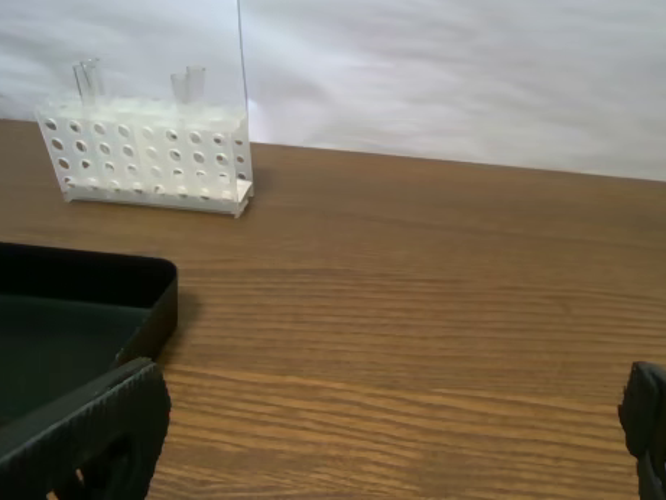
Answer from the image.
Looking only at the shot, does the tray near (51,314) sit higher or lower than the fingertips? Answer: higher
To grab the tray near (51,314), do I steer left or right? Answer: left
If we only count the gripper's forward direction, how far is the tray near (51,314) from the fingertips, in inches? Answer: 7.6 in
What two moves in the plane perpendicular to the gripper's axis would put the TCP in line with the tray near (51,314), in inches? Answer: left: 9.8 in, down: 5.1 in
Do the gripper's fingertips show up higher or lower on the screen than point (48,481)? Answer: higher
